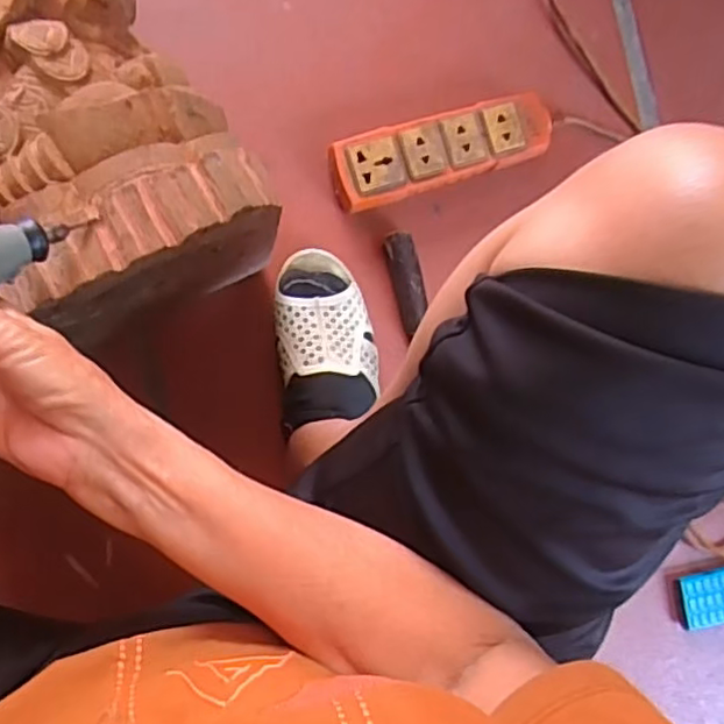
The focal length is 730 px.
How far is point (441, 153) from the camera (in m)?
0.639
